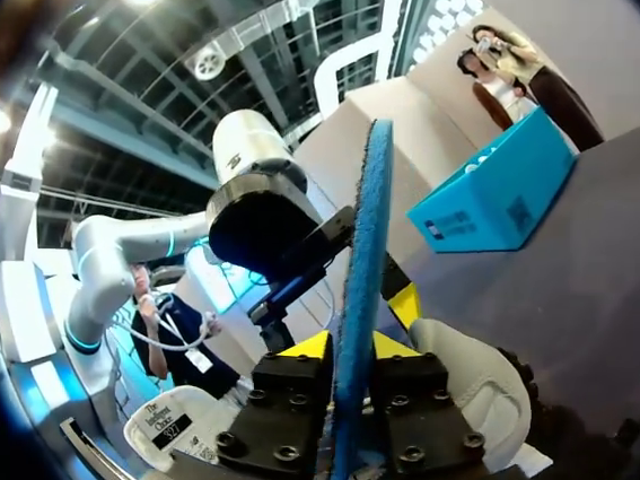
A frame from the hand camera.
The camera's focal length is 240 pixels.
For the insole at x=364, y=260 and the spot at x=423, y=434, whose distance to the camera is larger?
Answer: I think the insole at x=364, y=260.
